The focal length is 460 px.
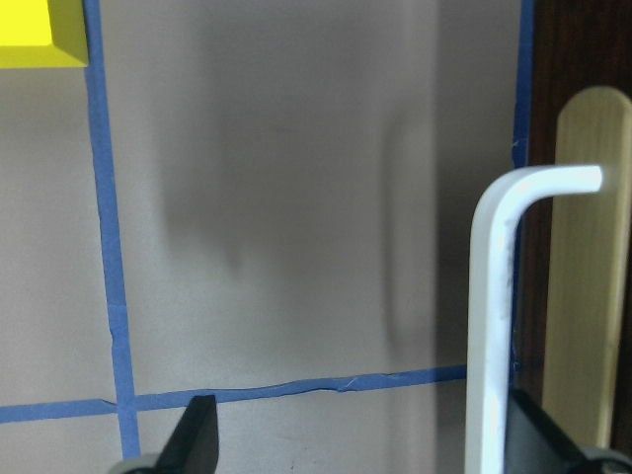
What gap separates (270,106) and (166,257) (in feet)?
0.334

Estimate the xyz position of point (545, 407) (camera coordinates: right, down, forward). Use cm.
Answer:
(8.5, 6.3, 17.1)

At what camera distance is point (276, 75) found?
0.817 feet

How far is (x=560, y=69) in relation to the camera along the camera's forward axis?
0.584 ft

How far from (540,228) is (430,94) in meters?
0.119

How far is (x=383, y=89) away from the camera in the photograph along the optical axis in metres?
0.261

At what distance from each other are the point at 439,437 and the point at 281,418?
0.359ft

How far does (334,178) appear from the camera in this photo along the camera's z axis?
0.265m

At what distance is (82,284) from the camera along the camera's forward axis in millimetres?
250

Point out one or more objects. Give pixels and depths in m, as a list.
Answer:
- light handle (491,325): 0.139 m

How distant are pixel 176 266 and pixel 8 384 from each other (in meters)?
0.113

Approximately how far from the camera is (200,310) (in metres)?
0.264

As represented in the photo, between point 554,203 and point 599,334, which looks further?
point 554,203

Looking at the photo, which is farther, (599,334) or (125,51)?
(125,51)

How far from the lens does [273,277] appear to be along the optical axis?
26.9 cm

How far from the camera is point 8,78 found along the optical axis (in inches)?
8.93

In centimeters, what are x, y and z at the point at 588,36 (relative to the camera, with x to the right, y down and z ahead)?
(9.7, -7.3, 16.4)

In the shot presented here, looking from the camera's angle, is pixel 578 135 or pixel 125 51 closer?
pixel 578 135
